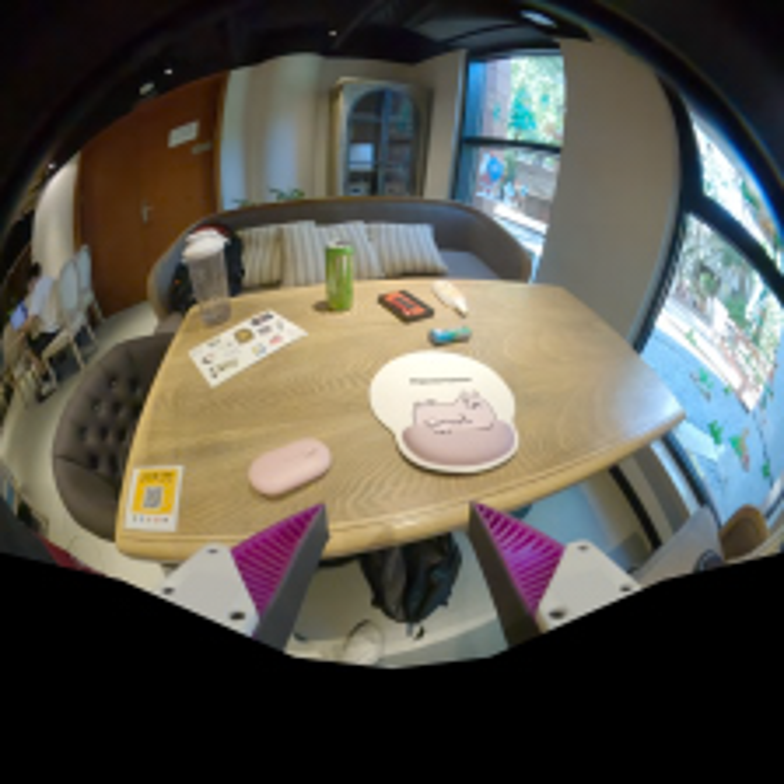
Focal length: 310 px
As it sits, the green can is 145 mm tall.
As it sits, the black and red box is 15 mm tall.
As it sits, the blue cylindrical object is 21 mm tall.
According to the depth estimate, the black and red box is 645 mm from the camera.
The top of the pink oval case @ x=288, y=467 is 17 mm above the table.
